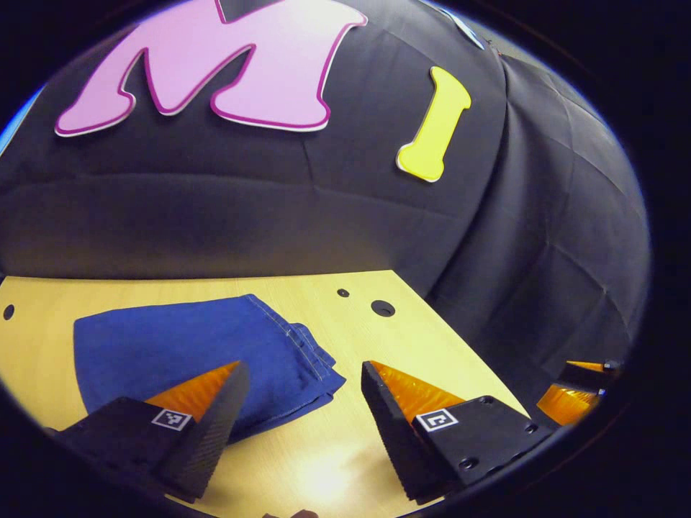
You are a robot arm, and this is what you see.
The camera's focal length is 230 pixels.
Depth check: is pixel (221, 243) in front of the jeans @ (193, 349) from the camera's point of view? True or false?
false
